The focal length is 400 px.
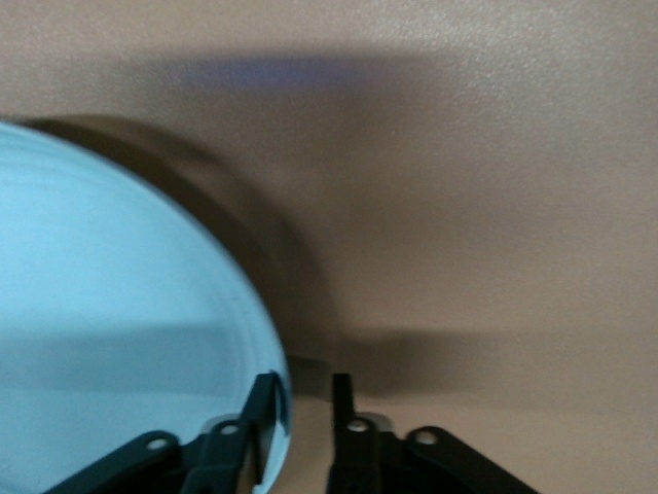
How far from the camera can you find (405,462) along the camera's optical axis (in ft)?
0.354

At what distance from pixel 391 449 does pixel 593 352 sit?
0.305ft

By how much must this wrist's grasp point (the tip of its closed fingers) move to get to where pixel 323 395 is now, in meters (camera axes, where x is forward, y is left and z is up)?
(0.010, -0.007, -0.005)

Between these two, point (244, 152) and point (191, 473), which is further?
point (244, 152)

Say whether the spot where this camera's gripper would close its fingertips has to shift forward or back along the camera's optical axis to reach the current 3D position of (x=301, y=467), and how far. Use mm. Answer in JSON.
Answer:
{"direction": "forward", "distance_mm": 25}

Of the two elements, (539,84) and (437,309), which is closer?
(539,84)

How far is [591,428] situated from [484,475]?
0.337ft

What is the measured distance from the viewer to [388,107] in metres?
0.126

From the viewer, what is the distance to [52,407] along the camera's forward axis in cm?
16.9

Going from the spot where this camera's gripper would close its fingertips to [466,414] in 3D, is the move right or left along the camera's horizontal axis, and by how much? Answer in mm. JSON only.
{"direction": "right", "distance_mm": 68}

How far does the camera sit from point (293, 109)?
0.130 meters

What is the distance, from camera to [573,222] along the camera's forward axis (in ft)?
0.437

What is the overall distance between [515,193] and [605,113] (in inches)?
1.33

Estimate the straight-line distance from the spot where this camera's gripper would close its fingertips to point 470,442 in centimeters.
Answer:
7.8

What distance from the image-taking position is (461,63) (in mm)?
119

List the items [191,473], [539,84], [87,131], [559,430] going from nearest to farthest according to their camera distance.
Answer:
[191,473]
[539,84]
[87,131]
[559,430]

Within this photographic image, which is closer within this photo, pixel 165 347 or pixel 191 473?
pixel 191 473

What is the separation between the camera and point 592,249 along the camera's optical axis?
0.446ft

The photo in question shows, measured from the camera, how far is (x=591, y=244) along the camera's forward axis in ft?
0.444

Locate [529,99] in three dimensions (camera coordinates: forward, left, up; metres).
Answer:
(0.120, -0.061, 0.046)

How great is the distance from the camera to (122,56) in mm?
128

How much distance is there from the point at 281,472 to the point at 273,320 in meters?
0.086

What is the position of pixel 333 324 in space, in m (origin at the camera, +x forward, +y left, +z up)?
(0.160, -0.001, -0.030)

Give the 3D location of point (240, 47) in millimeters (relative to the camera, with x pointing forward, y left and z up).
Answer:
(123, 29, 63)

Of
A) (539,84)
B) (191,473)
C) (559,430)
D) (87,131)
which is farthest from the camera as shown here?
(559,430)

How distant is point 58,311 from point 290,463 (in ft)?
0.404
